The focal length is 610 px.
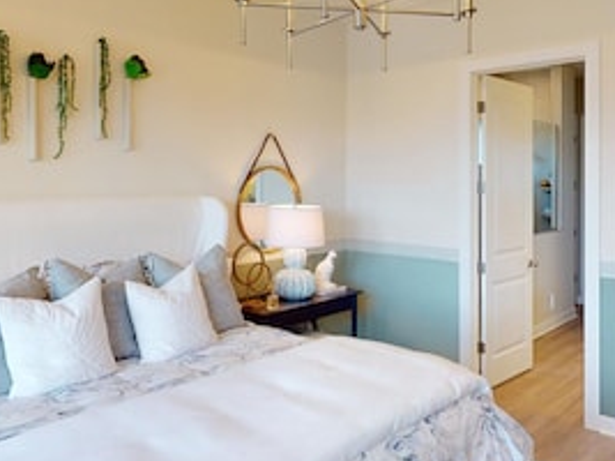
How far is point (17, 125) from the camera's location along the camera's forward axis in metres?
2.94

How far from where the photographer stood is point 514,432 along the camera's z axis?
231 centimetres

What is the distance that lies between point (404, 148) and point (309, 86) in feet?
2.67

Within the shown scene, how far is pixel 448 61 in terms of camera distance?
4.09 metres

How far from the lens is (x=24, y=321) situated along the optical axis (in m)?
2.31

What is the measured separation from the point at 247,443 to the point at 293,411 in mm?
240

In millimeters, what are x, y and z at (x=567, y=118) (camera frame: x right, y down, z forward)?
(2654, -1154, 6130)

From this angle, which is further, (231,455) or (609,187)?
(609,187)

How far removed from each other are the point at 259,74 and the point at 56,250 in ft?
5.77

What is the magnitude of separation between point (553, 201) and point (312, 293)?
3175mm

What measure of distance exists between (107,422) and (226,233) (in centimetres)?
197

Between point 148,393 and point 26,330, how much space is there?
1.71ft

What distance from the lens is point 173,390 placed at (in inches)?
82.6

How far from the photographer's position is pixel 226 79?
3826 millimetres

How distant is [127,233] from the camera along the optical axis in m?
3.26

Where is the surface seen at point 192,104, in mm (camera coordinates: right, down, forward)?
(-690, -765, 3654)

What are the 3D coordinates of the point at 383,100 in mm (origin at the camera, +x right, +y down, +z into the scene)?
(562, -971, 4453)

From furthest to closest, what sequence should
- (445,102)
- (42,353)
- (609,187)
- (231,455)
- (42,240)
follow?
(445,102) → (609,187) → (42,240) → (42,353) → (231,455)

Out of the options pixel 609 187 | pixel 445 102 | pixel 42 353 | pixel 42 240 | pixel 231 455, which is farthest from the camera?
pixel 445 102

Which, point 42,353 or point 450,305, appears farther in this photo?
point 450,305

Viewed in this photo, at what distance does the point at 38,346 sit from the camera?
228 cm

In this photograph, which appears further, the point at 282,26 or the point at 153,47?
the point at 282,26

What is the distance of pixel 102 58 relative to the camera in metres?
3.19
